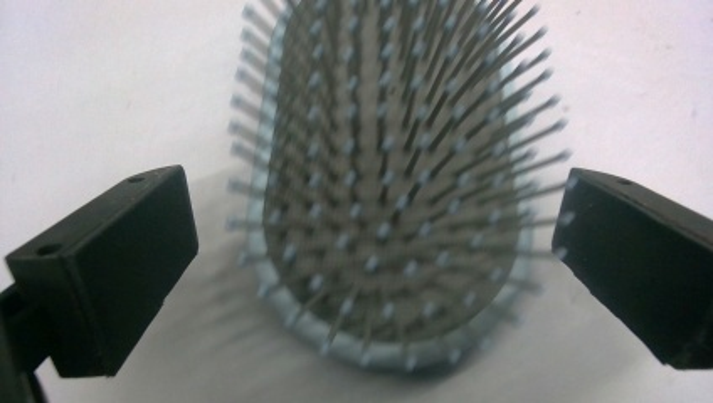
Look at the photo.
Query: In three-dimensional space, how far apart are pixel 396,207 and pixel 231,163, in cm? No need to be exact. Answer in a sentence.
Result: My estimate is 5cm.
Query: Who's farther from the camera here, pixel 396,207 or pixel 226,123? Answer in a sentence.
Result: It would be pixel 226,123.
Query: is pixel 180,304 further away than 5.4cm from cam
Result: Yes
Query: Of pixel 190,311 and pixel 690,61, is the latter farther from the camera?
Result: Yes
Query: From the camera, how far is pixel 231,163, in cm? No need to be exact. Tell me briefly.
Result: 11cm, roughly.
Query: How far from the camera would you say pixel 525,34 is, in cm? No need to be exact. Answer in a sentence.
Result: The depth is 13cm.
Query: Next, the distance between pixel 525,34 and pixel 190,311. Give it in cm. No need to be exact. Tell me briefly.
Result: Approximately 14cm.
